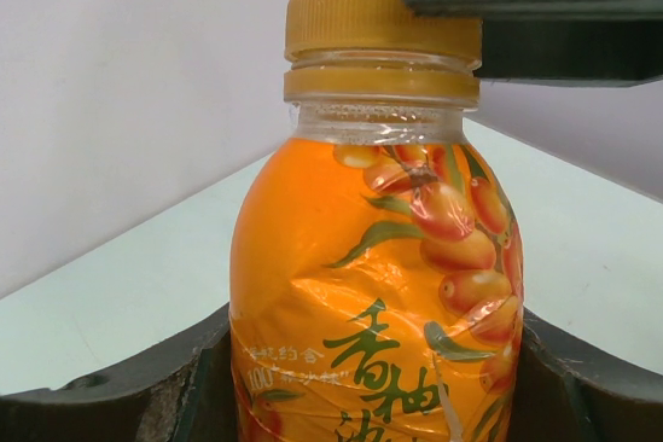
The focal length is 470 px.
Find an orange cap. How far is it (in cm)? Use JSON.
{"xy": [355, 10], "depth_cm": 8.9}
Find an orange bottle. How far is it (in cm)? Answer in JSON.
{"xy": [377, 259], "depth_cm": 8.9}
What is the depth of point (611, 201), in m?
0.674
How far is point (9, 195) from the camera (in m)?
0.557
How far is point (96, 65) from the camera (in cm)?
55.9
